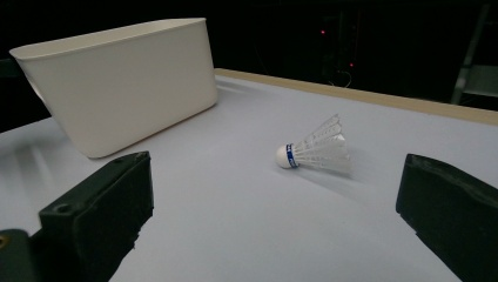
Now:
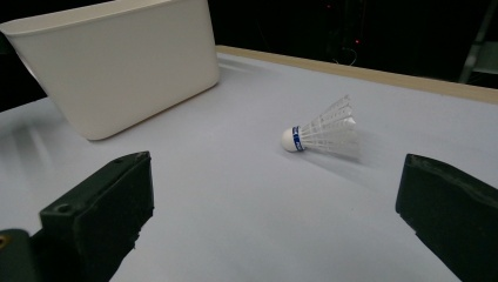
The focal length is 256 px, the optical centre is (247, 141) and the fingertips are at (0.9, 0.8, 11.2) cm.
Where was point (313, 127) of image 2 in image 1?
[305, 144]
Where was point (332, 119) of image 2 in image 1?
[323, 136]
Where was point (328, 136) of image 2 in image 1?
[320, 153]
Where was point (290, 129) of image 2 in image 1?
[284, 147]
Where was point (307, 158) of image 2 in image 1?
[300, 174]
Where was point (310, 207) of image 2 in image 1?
[304, 221]
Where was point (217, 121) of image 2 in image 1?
[215, 140]
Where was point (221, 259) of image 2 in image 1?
[217, 271]
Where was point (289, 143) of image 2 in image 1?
[283, 160]
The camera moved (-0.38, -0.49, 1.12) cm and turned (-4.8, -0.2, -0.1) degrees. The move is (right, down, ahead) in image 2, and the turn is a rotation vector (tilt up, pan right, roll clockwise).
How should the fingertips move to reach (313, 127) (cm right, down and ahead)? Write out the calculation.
Match in image 1: (305, 144)
Lens distortion: small
With the camera's turn undone = (305, 144) rotated by (4.8, 0.2, 0.1) degrees = (306, 123)
Shift in x = 306 - 313 = -7 px, too small to triangulate
Depth ≈ 25.6 cm
Right of the camera = (x - centre x) * depth / focal length = (313 - 247) * 25.6 / 256 = 6.6 cm
Down from the camera = (y - centre y) * depth / focal length = (127 - 141) * 25.6 / 256 = -1.4 cm
From the fingertips = (right, down, depth) - fingertips = (6.6, -1.4, 25.6) - (0.9, 0.8, 11.2) = (5.7, -2.2, 14.4) cm
Between the fingers? no
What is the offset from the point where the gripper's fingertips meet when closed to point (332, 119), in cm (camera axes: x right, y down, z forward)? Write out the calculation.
Match in image 1: (323, 136)
Lens distortion: small
With the camera's turn undone = (323, 136) rotated by (4.8, 0.2, 0.1) degrees = (324, 115)
Shift in x = 324 - 332 = -8 px, too small to triangulate
Depth ≈ 24.0 cm
Right of the camera = (x - centre x) * depth / focal length = (332 - 247) * 24.0 / 256 = 8.0 cm
Down from the camera = (y - centre y) * depth / focal length = (119 - 141) * 24.0 / 256 = -2.1 cm
From the fingertips = (right, down, depth) - fingertips = (8.0, -2.1, 24.0) - (0.9, 0.8, 11.2) = (7.1, -2.9, 12.8) cm
Between the fingers? no
